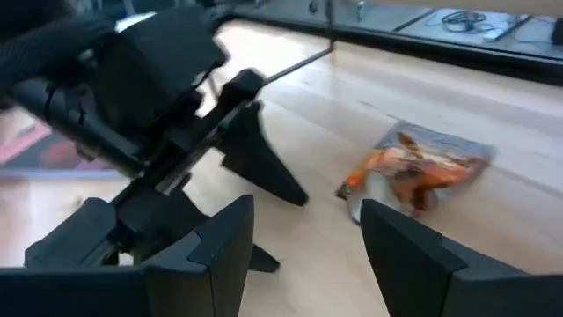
Input: If we only count the gripper's forward direction, how far is the packet at x=422, y=172 from the fingertips, in cm? No need to be exact. Say it as you would aloud.
Output: nine centimetres
Input: so is the packet at x=422, y=172 left of the tool tip or what
Answer yes or no.
Output: no
